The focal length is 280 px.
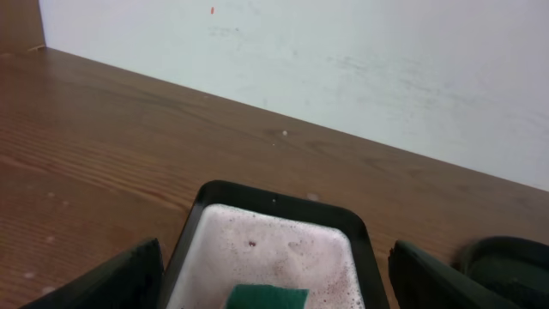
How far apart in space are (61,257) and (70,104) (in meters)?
0.29

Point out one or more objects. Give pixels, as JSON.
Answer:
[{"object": "green sponge", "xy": [267, 297]}]

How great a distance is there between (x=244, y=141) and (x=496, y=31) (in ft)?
1.61

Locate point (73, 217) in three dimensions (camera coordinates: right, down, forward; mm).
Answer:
(-199, 61, 269)

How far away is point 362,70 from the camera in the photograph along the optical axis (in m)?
0.55

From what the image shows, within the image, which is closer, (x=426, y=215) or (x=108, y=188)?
(x=108, y=188)

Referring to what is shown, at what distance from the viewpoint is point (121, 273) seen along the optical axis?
71mm

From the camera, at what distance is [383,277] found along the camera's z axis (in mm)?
308

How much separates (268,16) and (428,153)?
0.45m

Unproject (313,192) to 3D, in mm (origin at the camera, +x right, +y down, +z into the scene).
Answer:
(53, 54, 405)

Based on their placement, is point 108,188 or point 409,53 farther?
point 409,53

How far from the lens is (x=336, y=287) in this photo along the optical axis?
0.27 metres

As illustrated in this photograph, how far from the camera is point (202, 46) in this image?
0.56 metres

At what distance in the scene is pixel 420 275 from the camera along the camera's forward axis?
76 mm

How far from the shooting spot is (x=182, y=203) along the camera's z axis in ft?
1.05

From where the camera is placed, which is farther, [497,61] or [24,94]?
[497,61]

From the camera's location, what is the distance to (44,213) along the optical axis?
264 millimetres

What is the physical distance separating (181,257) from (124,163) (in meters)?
0.17
